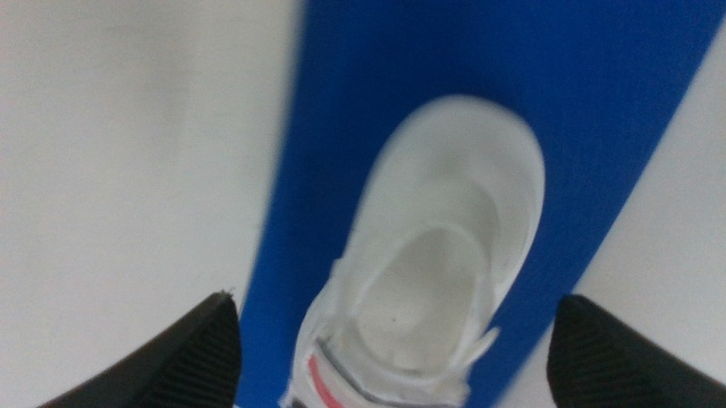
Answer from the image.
> Check whether the shoe at pixel column 437, row 255 sits less than 3 cm away from the jaw tips.
[A] No [B] Yes
[A] No
